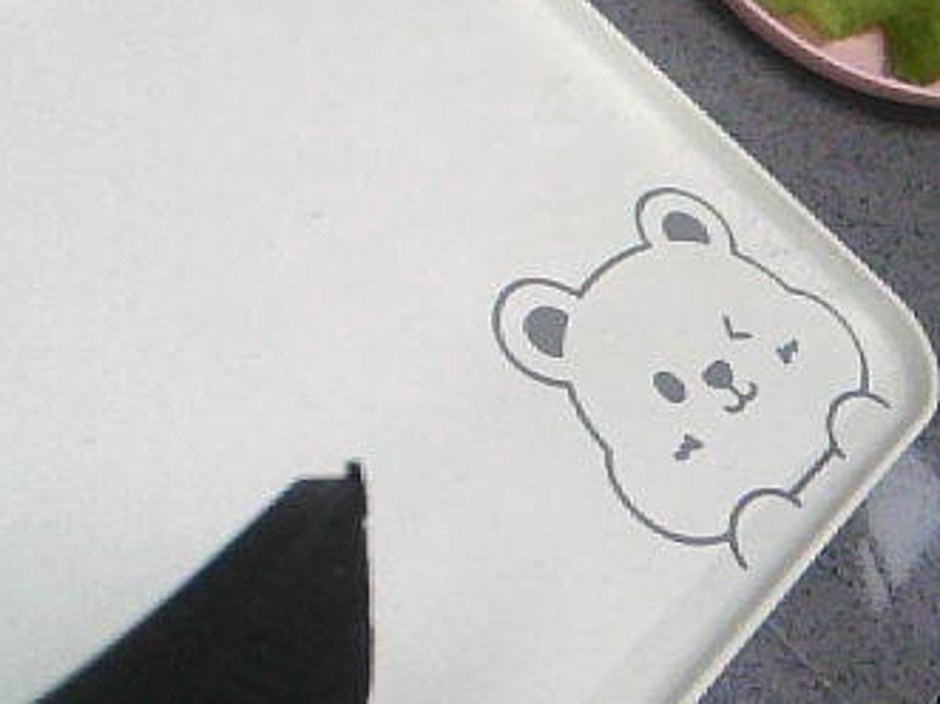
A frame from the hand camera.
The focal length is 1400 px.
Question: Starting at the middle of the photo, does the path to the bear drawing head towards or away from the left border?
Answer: away from

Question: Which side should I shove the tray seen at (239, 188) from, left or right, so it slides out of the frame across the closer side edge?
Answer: right

